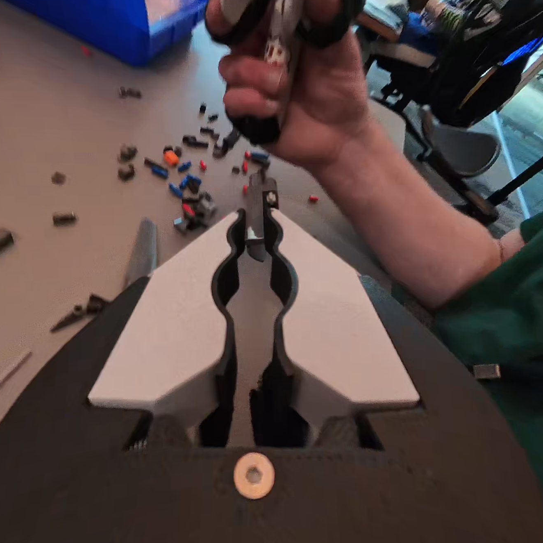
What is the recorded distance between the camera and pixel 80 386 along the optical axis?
6.6 centimetres

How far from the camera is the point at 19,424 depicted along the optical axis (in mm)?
60

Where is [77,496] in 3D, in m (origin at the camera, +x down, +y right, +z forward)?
(0.032, -0.028, 0.048)

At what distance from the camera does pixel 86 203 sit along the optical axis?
26.5cm

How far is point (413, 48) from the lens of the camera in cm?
159.6

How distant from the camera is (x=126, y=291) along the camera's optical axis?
8.8 centimetres

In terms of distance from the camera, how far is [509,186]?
97.2 centimetres

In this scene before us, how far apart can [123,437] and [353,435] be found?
0.040 metres

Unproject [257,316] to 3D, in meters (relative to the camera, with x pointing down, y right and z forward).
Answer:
(0.035, -0.012, 0.274)

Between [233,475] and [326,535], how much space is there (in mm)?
15

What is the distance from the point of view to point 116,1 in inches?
12.73

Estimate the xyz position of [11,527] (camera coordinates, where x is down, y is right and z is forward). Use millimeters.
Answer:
(34, -35, 45)

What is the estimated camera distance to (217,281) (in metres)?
0.094

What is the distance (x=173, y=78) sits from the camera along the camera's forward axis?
408 millimetres

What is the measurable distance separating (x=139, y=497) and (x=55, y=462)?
18 mm
